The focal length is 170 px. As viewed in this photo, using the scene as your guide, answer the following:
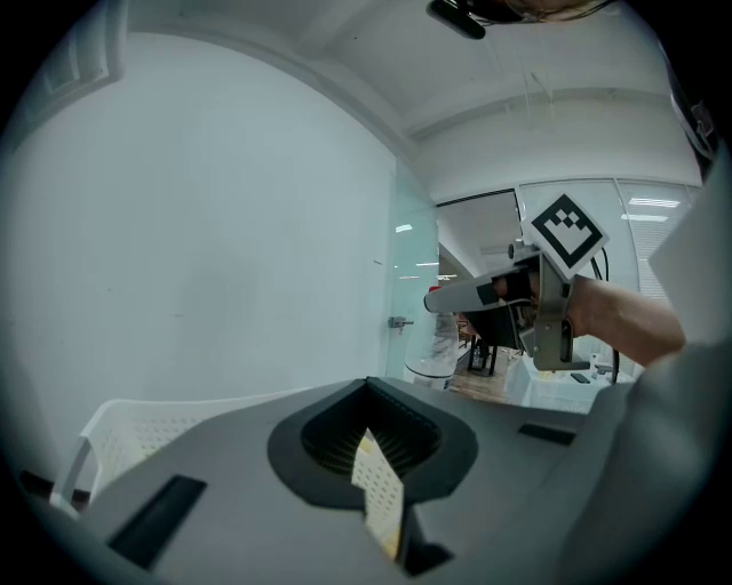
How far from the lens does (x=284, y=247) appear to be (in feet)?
2.394

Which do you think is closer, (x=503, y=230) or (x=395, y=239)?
(x=395, y=239)

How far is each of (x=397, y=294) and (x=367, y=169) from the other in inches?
37.93

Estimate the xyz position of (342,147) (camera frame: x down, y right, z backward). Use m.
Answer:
(-0.956, -0.149, -0.935)

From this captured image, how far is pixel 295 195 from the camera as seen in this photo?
0.751 m

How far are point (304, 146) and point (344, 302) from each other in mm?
915

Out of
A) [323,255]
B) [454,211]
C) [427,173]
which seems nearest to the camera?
[323,255]

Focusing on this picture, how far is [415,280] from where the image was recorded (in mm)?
1503

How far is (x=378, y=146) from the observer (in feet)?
3.910

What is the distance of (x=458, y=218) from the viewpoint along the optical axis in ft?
8.082

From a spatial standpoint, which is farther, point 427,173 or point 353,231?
point 427,173

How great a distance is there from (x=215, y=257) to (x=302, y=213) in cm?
44.8

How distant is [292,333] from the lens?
76.5cm

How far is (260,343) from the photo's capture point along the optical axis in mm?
656

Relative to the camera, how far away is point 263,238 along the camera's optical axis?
66.0 cm

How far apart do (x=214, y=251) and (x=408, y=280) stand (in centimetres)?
130.2

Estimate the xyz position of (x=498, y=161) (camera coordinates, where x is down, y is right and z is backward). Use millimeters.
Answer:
(-1505, 1515, -1395)
